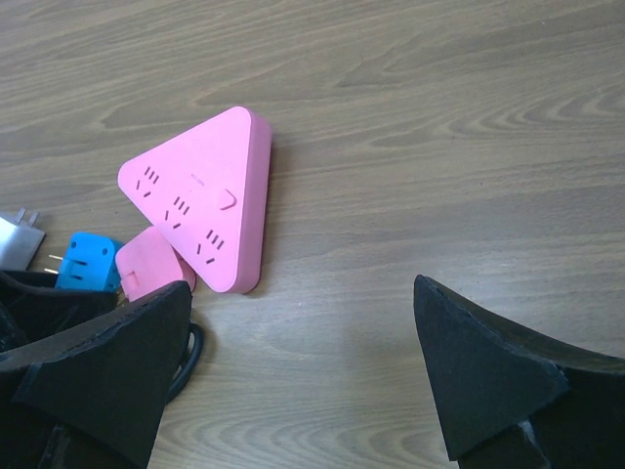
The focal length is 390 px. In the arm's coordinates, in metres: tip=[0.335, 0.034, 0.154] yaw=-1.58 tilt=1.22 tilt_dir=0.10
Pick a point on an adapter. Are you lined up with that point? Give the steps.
Adapter: at (20, 238)
Going straight down, the gripper lands at: (361, 322)
Offset right in the image ≈ -0.300 m
Offset up in the image ≈ 0.083 m
Image right, in the arm's axes = (cos(yaw), sin(yaw)) = (cos(-1.58), sin(-1.58)) = (-0.009, -1.000)
Image up, in the arm's axes = (-sin(yaw), cos(yaw)) = (1.000, -0.009)
Move = offset right × image right + offset up × image up = -0.300 × (-0.009, -1.000) + 0.083 × (1.000, -0.009) = (0.086, 0.299) m
Goal = tip + move = (0.335, 0.034) + (0.086, 0.299) = (0.421, 0.333) m
Distance to move = √(0.086² + 0.299²) = 0.311 m
Lined up (within 0.02 m)? 0.311 ≥ 0.02, so no
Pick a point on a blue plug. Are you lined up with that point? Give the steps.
Blue plug: at (88, 268)
Going straight down, the gripper lands at: (361, 322)
Offset right in the image ≈ -0.225 m
Offset up in the image ≈ 0.052 m
Image right, in the arm's axes = (cos(yaw), sin(yaw)) = (cos(-1.58), sin(-1.58)) = (-0.009, -1.000)
Image up, in the arm's axes = (-sin(yaw), cos(yaw)) = (1.000, -0.009)
Move = offset right × image right + offset up × image up = -0.225 × (-0.009, -1.000) + 0.052 × (1.000, -0.009) = (0.054, 0.225) m
Goal = tip + move = (0.335, 0.034) + (0.054, 0.225) = (0.389, 0.259) m
Distance to move = √(0.054² + 0.225²) = 0.231 m
Lined up (within 0.02 m)? 0.231 ≥ 0.02, so no
